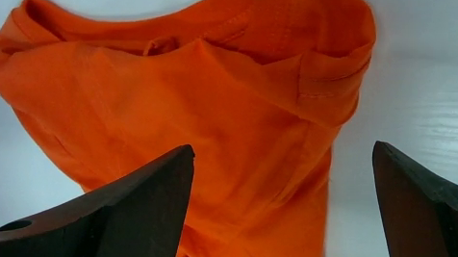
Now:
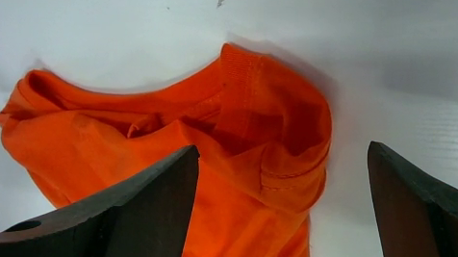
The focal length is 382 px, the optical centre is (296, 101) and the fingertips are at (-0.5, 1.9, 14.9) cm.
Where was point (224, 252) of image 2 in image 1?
[238, 188]
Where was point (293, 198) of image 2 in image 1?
[331, 109]
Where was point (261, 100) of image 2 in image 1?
[295, 13]
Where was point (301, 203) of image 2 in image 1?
[338, 115]
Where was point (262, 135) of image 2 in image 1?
[296, 47]
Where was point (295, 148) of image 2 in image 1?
[338, 51]
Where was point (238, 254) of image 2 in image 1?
[254, 189]
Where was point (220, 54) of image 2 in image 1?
out of view
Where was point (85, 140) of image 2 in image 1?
[88, 70]
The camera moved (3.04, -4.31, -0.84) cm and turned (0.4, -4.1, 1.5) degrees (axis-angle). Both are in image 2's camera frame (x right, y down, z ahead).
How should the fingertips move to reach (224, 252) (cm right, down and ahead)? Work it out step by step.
In image 1: (238, 188)
Lens distortion: small
With the camera's turn undone = (238, 188) rotated by (-0.4, 4.1, -1.5) degrees = (268, 191)
Shift in y = 191 − 252 = -61 px
Pixels from centre = 191 − 101 = 90 px
Depth = (focal length × move down − pixels from centre × move ahead) / shift = (382 × (-4.31) − 90 × (-0.84)) / (-61) = (-1646.42 − (-75.6)) / (-61) = -1570.82 / (-61) = 25.8 cm
Right of the camera = (x − centre x) × depth / focal length = (224 − 296) × 25.8 / 382 = -4.9 cm
Down from the camera = (y − centre y) × depth / focal length = (252 − 101) × 25.8 / 382 = 10.2 cm
Offset = (right, down, depth) − fingertips = (-4.9, 10.2, 25.8) − (-0.5, 1.9, 14.9) = (-4.4, 8.3, 10.9) cm
Would closing now pinch that exact spot? no
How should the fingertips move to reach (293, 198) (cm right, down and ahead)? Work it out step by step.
In image 1: (331, 109)
Lens distortion: small
With the camera's turn undone = (331, 109) rotated by (-0.4, 4.1, -1.5) degrees = (359, 110)
Shift in y = 110 − 198 = -88 px
Pixels from centre = 110 − 101 = 9 px
Depth = (focal length × move down − pixels from centre × move ahead) / shift = (382 × (-4.31) − 9 × (-0.84)) / (-88) = (-1646.42 − (-7.56)) / (-88) = -1638.86 / (-88) = 18.6 cm
Right of the camera = (x − centre x) × depth / focal length = (293 − 296) × 18.6 / 382 = -0.1 cm
Down from the camera = (y − centre y) × depth / focal length = (198 − 101) × 18.6 / 382 = 4.7 cm
Offset = (right, down, depth) − fingertips = (-0.1, 4.7, 18.6) − (-0.5, 1.9, 14.9) = (0.4, 2.8, 3.7) cm
Would closing now pinch that exact spot? no
